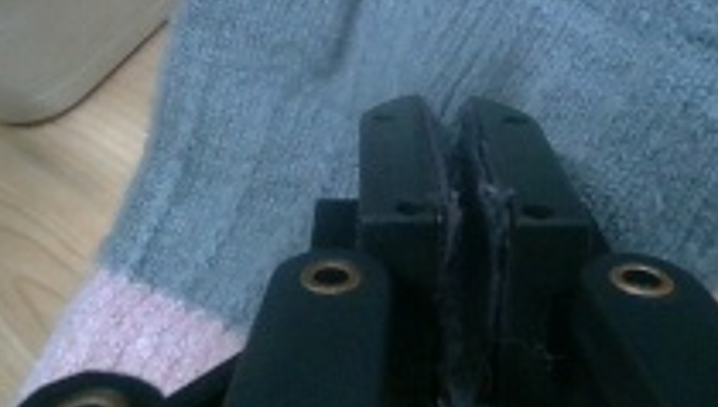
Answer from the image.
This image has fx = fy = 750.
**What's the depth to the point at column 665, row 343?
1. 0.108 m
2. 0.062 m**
2.

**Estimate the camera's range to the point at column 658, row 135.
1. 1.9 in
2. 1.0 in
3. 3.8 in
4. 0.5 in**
3.

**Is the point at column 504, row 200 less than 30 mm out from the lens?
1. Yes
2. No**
2.

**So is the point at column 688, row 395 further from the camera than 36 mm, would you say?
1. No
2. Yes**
2.

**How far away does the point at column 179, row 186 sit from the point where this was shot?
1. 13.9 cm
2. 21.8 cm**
1.

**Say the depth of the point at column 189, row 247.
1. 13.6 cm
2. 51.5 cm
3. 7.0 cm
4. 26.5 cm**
1.

